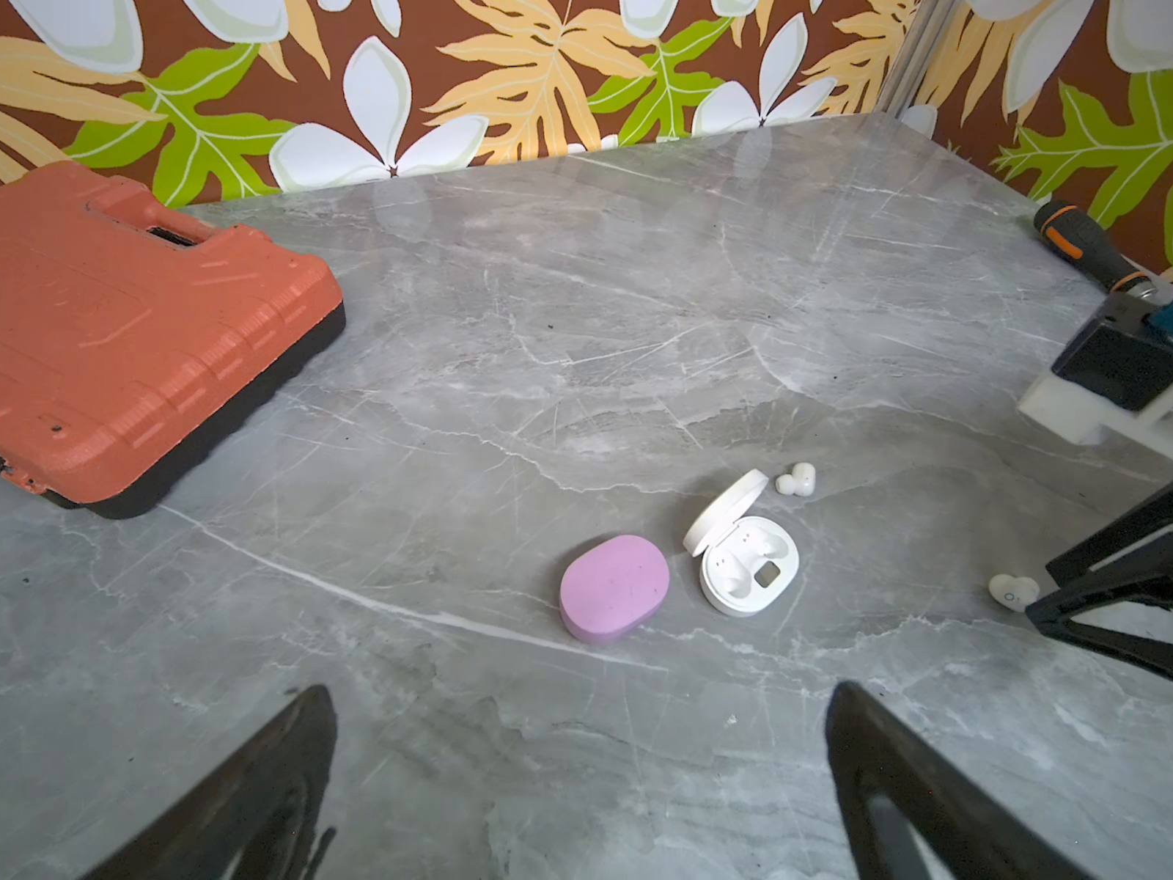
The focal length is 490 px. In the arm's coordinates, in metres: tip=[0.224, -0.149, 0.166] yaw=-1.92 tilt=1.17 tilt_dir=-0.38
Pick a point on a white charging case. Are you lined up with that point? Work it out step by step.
White charging case: pixel (751, 567)
Where the gripper would land, going straight down: (547, 810)
Error right in the image ~ 0.107 m
Error up in the image ~ 0.098 m
Image right, in the arm's axes = (cos(yaw), sin(yaw)) = (cos(-1.92), sin(-1.92)) = (-0.342, -0.940)
Image up, in the arm's axes = (-sin(yaw), cos(yaw)) = (0.940, -0.342)
Move = error right * image right + error up * image up = 0.107 * (-0.342, -0.940) + 0.098 * (0.940, -0.342) = (0.056, -0.134) m
New position = tip + move = (0.224, -0.149) + (0.056, -0.134) = (0.280, -0.283) m
Distance to move = sqrt(0.056**2 + (-0.134)**2) = 0.145 m
Lined up (within 0.02 m)? 0.145 >= 0.02, so no
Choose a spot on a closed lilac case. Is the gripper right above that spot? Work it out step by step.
Closed lilac case: pixel (613, 584)
Where the gripper would land, going straight down: (547, 810)
Error right in the image ~ 0.030 m
Error up in the image ~ 0.084 m
Image right, in the arm's axes = (cos(yaw), sin(yaw)) = (cos(-1.92), sin(-1.92)) = (-0.342, -0.940)
Image up, in the arm's axes = (-sin(yaw), cos(yaw)) = (0.940, -0.342)
Move = error right * image right + error up * image up = 0.030 * (-0.342, -0.940) + 0.084 * (0.940, -0.342) = (0.069, -0.057) m
New position = tip + move = (0.224, -0.149) + (0.069, -0.057) = (0.293, -0.206) m
Distance to move = sqrt(0.069**2 + (-0.057)**2) = 0.089 m
Lined up (within 0.02 m)? 0.089 >= 0.02, so no
